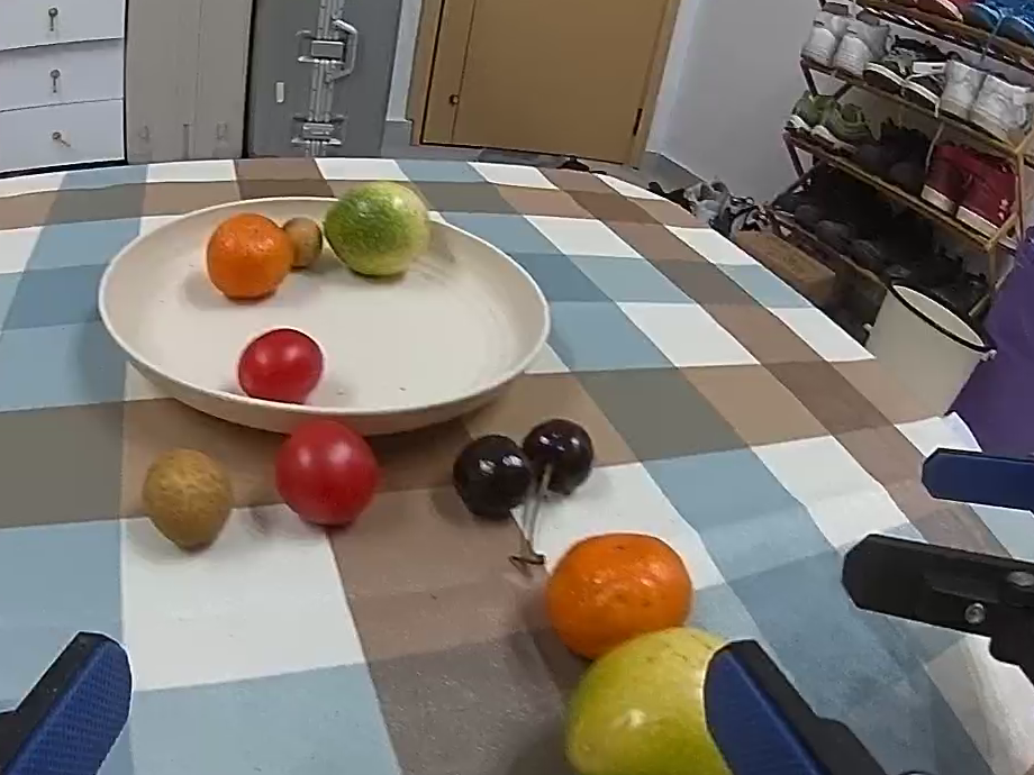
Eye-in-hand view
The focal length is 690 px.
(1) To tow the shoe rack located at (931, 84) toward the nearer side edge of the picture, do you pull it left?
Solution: No
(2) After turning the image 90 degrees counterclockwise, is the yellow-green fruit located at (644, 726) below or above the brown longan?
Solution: Above
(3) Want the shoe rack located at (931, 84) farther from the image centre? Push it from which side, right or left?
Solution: Left
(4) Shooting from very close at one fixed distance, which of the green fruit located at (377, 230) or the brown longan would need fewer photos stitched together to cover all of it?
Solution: The brown longan
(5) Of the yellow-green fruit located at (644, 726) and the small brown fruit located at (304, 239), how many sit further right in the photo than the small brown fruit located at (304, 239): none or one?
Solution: One
